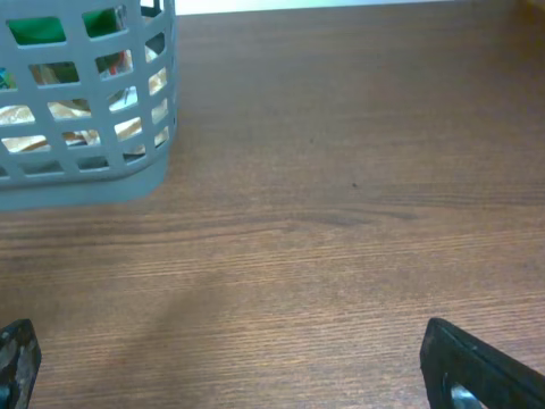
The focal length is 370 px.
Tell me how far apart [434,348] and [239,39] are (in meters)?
0.477

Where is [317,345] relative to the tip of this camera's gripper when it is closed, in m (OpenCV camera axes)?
(0.036, 0.049, 0.127)

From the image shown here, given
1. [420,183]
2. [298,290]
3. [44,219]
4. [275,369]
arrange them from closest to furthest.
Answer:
1. [275,369]
2. [298,290]
3. [44,219]
4. [420,183]

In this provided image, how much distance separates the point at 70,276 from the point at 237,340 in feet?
0.398

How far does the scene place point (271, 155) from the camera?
33.3cm

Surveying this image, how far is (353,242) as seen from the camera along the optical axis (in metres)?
0.275

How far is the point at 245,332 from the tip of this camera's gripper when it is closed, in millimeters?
135

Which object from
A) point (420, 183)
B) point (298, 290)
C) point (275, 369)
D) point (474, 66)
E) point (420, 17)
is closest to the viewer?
point (275, 369)

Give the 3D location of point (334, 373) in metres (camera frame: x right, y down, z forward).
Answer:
(0.034, 0.095, 0.212)

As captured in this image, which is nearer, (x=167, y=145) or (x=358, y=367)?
(x=358, y=367)

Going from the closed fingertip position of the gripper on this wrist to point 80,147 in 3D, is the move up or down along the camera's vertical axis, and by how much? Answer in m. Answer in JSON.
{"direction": "up", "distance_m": 0.072}

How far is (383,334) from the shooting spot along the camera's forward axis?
23.0cm

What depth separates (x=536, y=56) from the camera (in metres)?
0.490

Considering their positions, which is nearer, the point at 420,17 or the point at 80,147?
the point at 80,147

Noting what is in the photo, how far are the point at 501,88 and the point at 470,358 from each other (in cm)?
44.7

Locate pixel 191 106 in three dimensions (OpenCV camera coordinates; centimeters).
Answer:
(-8.5, -10.2, 37.6)

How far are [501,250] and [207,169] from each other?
0.231m

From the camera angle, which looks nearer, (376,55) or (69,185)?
(69,185)

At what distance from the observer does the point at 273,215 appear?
28.6 cm

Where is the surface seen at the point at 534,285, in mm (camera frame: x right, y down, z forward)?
(173, 54, 263)

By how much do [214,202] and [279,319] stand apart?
107mm

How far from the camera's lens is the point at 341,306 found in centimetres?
24.0

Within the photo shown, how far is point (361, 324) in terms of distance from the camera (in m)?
0.233

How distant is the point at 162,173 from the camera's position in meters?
0.299

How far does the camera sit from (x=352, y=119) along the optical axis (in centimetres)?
37.7

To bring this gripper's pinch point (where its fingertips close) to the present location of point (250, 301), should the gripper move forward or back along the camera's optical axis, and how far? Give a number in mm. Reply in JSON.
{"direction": "forward", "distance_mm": 142}

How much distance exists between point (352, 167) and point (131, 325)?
8.59 inches
